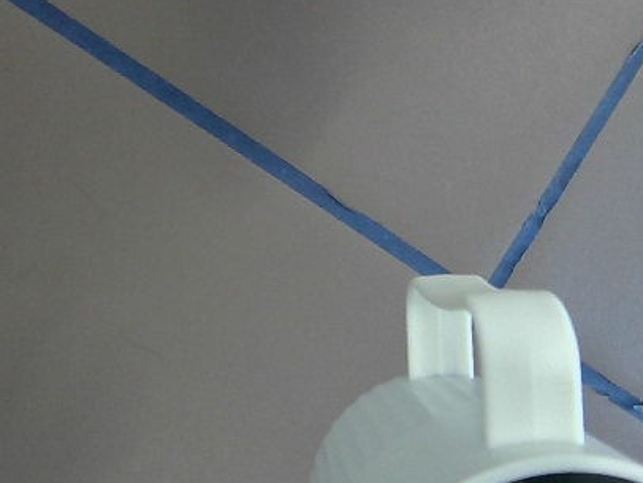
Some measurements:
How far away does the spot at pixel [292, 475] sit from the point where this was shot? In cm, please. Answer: 39.9 cm
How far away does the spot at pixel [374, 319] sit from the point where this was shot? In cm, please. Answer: 39.8 cm
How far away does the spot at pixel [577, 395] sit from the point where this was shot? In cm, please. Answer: 15.0 cm
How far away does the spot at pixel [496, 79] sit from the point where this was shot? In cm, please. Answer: 39.6 cm
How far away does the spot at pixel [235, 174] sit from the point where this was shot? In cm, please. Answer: 36.8 cm
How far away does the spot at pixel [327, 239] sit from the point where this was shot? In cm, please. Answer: 38.5 cm
